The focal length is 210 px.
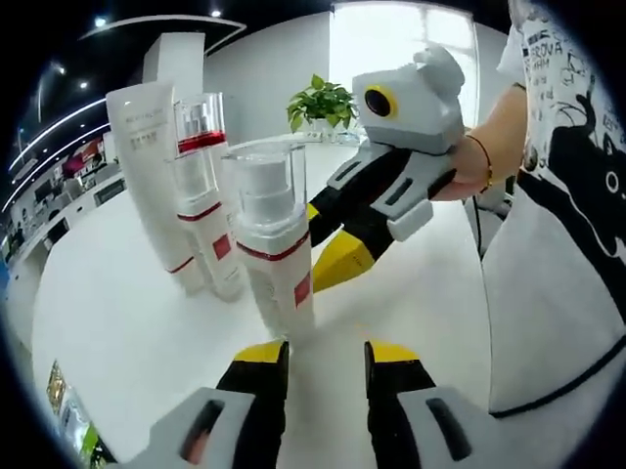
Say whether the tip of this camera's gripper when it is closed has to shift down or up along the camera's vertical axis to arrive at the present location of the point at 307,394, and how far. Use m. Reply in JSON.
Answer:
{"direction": "down", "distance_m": 0.040}

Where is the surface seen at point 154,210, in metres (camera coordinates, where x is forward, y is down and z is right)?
(0.110, -0.026, -0.121)

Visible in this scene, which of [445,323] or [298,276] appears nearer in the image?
[298,276]

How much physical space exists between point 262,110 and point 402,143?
9.120ft

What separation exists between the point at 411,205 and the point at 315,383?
0.12 metres

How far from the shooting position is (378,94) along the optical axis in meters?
0.10

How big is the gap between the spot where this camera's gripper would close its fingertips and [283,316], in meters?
0.03

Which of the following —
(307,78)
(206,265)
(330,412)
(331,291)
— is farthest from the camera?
(307,78)

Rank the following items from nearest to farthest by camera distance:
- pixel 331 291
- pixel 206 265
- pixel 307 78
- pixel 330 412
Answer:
pixel 330 412
pixel 206 265
pixel 331 291
pixel 307 78

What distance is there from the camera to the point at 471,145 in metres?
0.12

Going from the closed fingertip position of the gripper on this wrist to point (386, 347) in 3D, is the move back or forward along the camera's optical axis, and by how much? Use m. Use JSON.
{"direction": "back", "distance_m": 0.029}

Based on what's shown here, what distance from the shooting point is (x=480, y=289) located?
165 mm

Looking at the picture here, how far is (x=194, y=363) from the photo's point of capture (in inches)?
4.31

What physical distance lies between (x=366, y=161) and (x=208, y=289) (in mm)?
180

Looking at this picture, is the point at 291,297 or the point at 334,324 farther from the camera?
the point at 334,324

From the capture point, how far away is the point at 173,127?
0.11 metres

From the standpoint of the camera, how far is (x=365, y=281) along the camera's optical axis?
18.2 centimetres

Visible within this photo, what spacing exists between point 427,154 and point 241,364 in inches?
6.52

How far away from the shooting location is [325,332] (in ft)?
0.46

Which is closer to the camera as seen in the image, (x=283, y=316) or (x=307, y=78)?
(x=283, y=316)

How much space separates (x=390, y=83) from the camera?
0.09 meters

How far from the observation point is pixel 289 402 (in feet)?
0.32

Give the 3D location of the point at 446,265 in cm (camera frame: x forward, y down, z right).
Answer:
(19.8, 2.1, 13.7)

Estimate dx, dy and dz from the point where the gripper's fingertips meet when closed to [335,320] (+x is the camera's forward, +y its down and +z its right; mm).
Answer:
(25, 6, 13)

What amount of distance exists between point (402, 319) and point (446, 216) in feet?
0.76

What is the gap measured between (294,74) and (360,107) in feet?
8.36

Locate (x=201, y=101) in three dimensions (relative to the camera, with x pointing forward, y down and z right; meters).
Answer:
(0.118, -0.121, -0.100)
